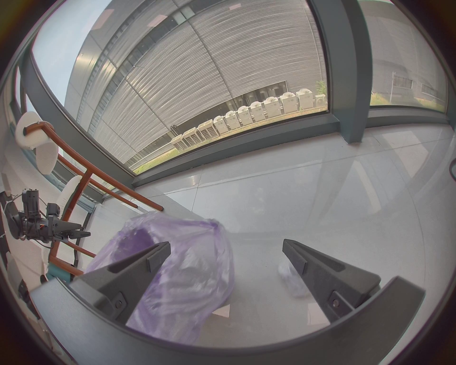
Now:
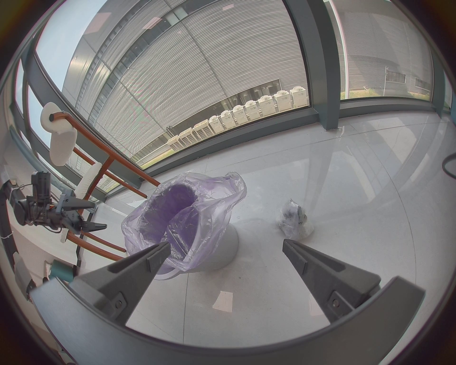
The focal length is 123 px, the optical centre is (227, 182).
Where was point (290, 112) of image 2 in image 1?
[302, 118]
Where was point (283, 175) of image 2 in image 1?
[294, 205]
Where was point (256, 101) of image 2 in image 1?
[262, 102]
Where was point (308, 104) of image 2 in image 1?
[325, 109]
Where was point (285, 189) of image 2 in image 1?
[295, 226]
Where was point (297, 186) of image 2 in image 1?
[311, 222]
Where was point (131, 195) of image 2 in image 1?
hidden
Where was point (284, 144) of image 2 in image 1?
[296, 159]
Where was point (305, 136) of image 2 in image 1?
[322, 149]
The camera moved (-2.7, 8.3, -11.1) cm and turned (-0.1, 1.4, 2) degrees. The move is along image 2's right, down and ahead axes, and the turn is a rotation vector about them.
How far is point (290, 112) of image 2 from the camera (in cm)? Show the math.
Match in image 1: (302, 118)
Lens distortion: too large to triangulate
Depth ≈ 55.1 cm
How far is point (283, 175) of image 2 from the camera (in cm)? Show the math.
Match in image 1: (294, 205)
Lens distortion: too large to triangulate
Depth ≈ 44.1 cm
